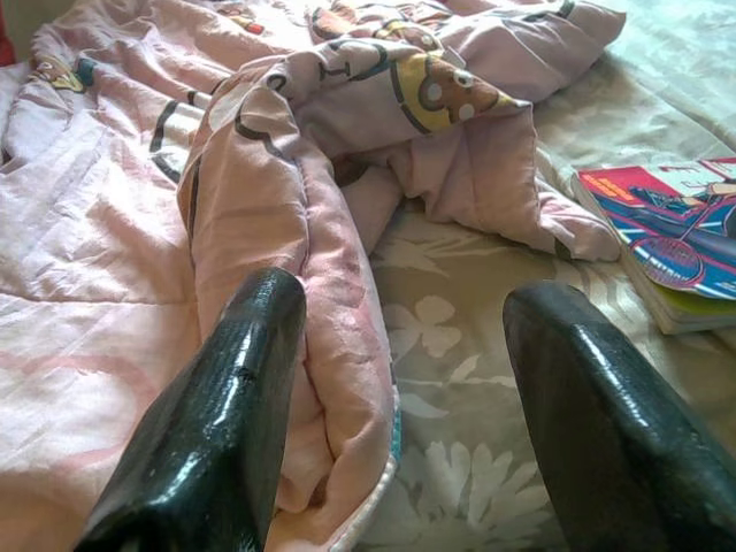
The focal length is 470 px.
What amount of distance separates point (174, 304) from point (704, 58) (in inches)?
21.36

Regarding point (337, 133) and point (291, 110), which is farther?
point (337, 133)

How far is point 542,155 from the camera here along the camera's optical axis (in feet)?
1.135

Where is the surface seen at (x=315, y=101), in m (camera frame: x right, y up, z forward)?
(-0.030, 0.090, 0.241)

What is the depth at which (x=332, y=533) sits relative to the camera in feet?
0.541

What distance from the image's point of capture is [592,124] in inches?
14.92

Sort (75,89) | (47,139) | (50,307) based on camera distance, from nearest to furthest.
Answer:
(50,307), (47,139), (75,89)

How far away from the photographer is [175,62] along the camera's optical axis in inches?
18.50

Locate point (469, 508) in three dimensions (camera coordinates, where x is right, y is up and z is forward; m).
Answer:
(0.045, -0.107, 0.208)

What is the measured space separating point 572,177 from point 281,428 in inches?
11.85

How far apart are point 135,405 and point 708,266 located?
0.989 ft

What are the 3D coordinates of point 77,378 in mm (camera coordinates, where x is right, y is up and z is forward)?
(-141, -51, 218)

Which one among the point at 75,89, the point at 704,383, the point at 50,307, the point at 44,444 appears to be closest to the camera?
the point at 44,444

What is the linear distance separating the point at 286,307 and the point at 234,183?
0.446 feet

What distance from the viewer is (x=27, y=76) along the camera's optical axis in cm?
46.5

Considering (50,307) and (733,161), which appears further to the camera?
(733,161)

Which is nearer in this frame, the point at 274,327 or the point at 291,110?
the point at 274,327

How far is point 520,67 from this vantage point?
366mm

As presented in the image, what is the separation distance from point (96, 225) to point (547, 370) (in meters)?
0.302

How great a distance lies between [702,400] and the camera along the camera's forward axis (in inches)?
8.67

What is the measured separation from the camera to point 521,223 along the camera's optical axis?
259 millimetres

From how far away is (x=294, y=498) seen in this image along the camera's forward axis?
0.172 meters

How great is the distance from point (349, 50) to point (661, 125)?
283mm
